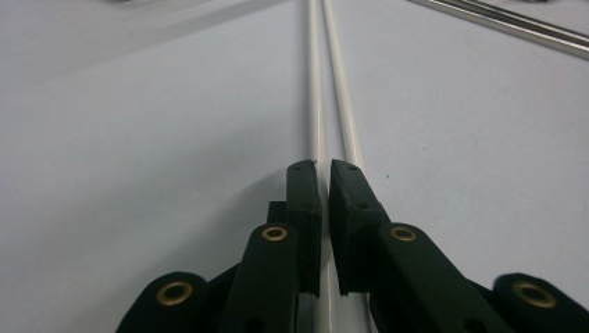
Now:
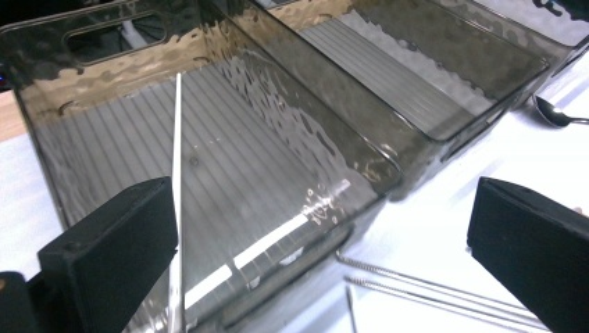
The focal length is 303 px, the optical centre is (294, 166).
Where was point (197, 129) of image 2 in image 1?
out of view
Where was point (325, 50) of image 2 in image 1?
out of view
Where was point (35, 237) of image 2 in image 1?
out of view
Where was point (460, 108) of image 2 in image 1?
out of view
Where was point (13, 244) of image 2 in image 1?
out of view
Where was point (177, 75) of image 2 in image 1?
out of view
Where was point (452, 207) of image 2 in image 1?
out of view
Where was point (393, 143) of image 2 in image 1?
out of view
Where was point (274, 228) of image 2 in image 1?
out of view
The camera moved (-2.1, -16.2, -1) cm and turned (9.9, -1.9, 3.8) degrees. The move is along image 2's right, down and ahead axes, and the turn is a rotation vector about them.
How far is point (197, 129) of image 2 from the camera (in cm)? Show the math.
Same point in image 1: out of view, so can't triangulate
Depth ≈ 26.8 cm
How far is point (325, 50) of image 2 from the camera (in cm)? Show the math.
Same point in image 1: out of view, so can't triangulate
Depth ≈ 35.5 cm
